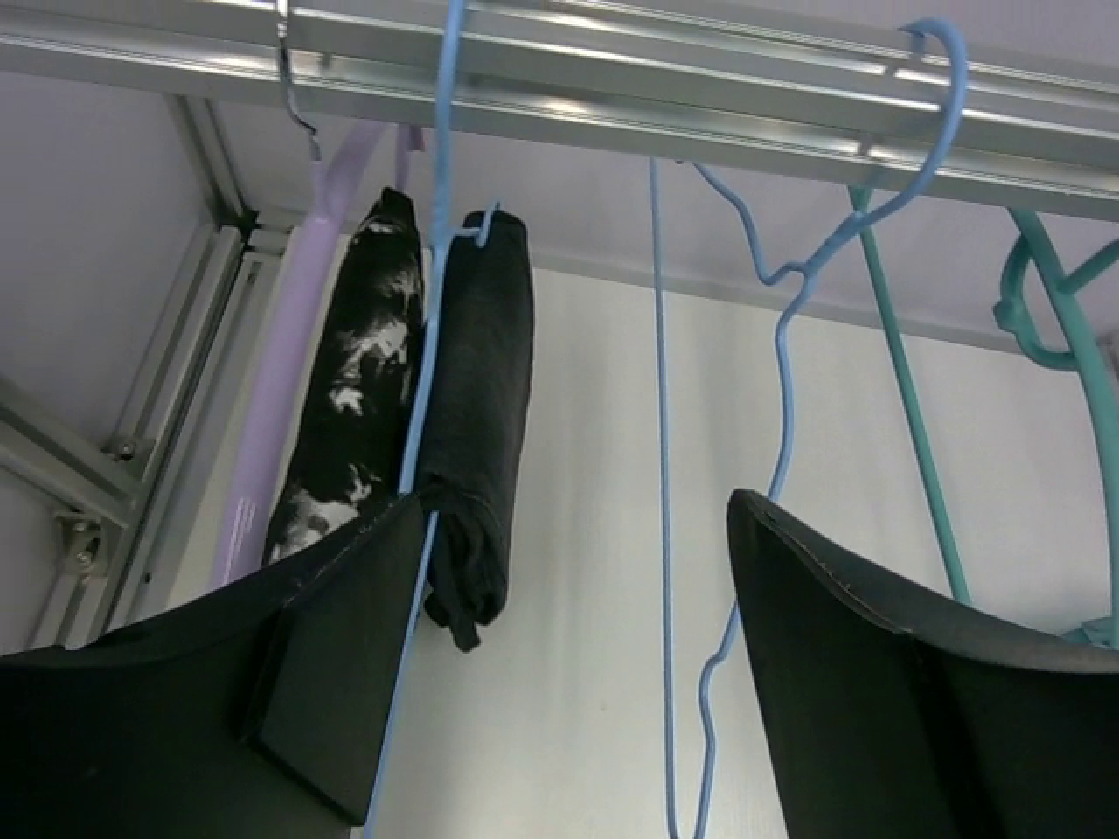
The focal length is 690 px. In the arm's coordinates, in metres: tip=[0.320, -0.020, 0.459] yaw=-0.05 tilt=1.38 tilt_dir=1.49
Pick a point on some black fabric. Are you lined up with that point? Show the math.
Black fabric: pixel (483, 371)
Where the gripper would land if it went straight down: (469, 716)
Offset right in the image: about -0.018 m (measured in the arm's xy plane; from this camera angle, the point appears right of the landing spot)
Offset up in the image: about 0.143 m
Image right, in the arm's axes = (cos(yaw), sin(yaw)) = (cos(-0.05), sin(-0.05)) = (0.999, -0.050)
Image up, in the arm's axes = (-sin(yaw), cos(yaw)) = (0.050, 0.999)
Move = offset right * image right + offset up * image up = -0.018 * (0.999, -0.050) + 0.143 * (0.050, 0.999) = (-0.011, 0.144) m
Goal = tip + move = (0.320, -0.020) + (-0.011, 0.144) = (0.309, 0.124) m
Distance to move = sqrt((-0.011)^2 + 0.144^2) = 0.144 m
Lined up (within 0.02 m)? 0.144 >= 0.02, so no
